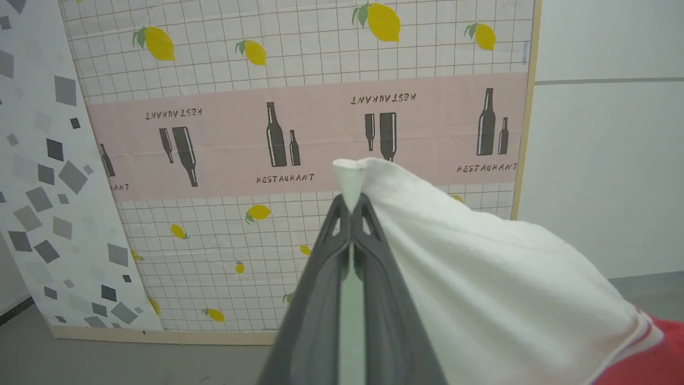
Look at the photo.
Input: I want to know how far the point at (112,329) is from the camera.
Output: 101.2 cm.
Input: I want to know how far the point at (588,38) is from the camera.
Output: 81.0 cm.
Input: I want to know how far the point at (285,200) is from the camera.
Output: 79.8 cm.
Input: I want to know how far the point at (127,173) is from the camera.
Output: 78.7 cm.
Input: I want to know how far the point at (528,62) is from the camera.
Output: 67.1 cm.
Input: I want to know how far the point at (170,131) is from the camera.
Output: 74.2 cm.
